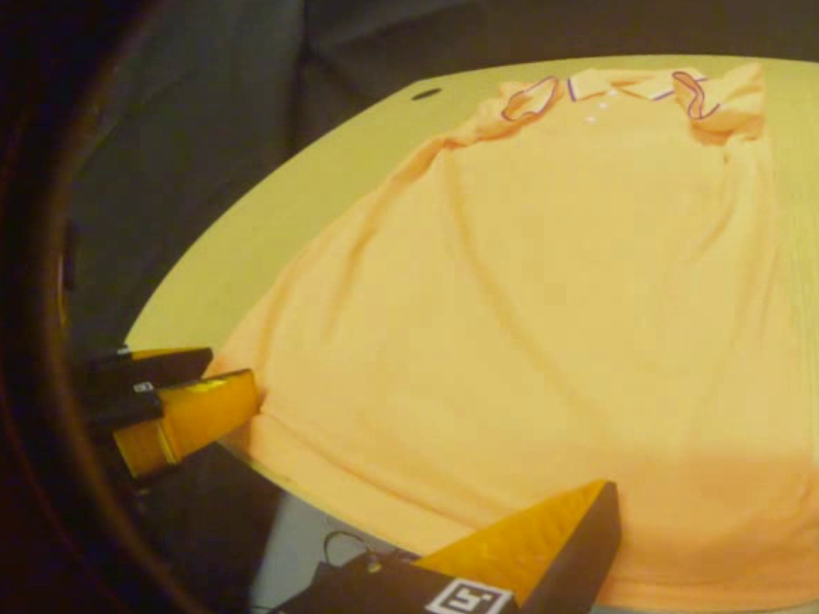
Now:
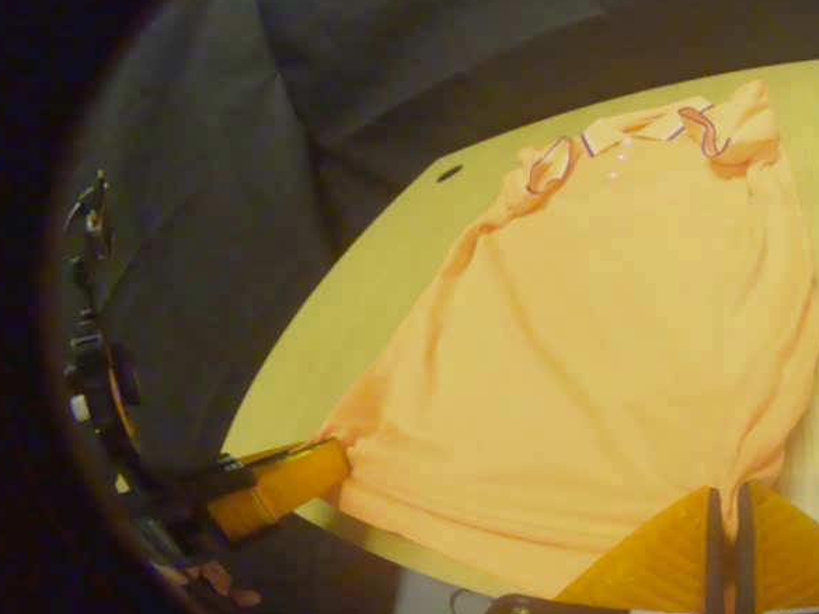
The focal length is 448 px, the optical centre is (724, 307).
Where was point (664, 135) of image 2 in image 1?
[650, 94]
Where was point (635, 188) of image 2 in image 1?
[610, 137]
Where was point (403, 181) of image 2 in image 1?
[378, 95]
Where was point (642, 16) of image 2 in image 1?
out of view
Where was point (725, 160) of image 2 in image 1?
[708, 126]
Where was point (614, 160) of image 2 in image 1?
[595, 107]
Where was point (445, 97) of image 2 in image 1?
[446, 21]
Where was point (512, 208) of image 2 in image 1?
[481, 130]
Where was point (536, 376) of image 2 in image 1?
[460, 297]
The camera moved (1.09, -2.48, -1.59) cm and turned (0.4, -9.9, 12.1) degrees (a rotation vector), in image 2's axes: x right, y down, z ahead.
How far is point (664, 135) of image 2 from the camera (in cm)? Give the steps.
In image 1: (650, 94)
Lens distortion: too large to triangulate
Depth ~ 46.4 cm
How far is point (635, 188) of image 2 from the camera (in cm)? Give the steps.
In image 1: (610, 137)
Lens distortion: too large to triangulate
Depth ~ 38.8 cm
